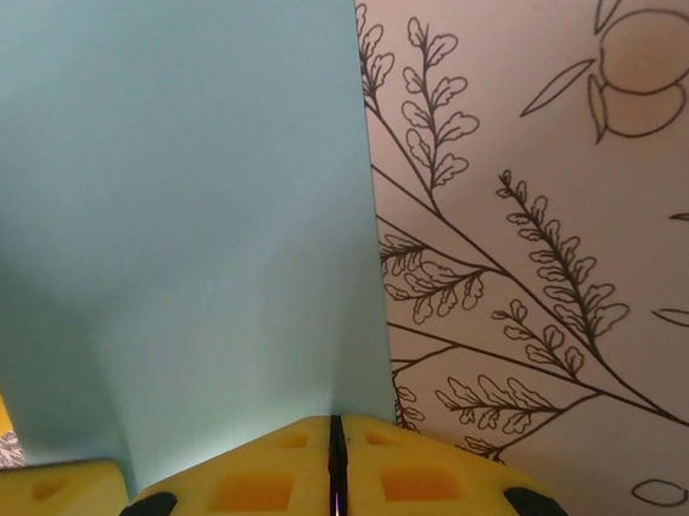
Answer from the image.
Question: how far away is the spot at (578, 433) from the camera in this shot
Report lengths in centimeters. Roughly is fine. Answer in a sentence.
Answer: The spot at (578, 433) sits 7 cm from the camera.

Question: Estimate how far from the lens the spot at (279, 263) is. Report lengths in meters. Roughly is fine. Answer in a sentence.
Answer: Looking through the camera, the spot at (279, 263) is about 0.08 m away.

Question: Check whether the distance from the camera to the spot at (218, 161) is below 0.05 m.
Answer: nope

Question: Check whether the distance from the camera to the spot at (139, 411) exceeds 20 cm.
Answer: nope

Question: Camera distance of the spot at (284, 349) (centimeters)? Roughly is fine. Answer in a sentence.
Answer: The spot at (284, 349) has a depth from the camera of 9 cm.

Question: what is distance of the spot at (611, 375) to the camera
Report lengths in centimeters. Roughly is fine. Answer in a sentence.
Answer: The spot at (611, 375) appears at a camera distance of 6 cm.

